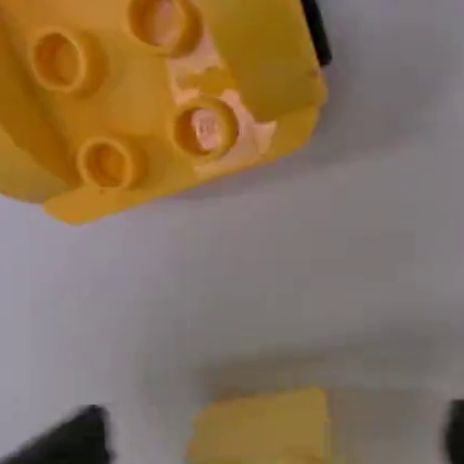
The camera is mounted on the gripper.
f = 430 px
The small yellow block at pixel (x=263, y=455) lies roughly 7 mm from the fingertips.
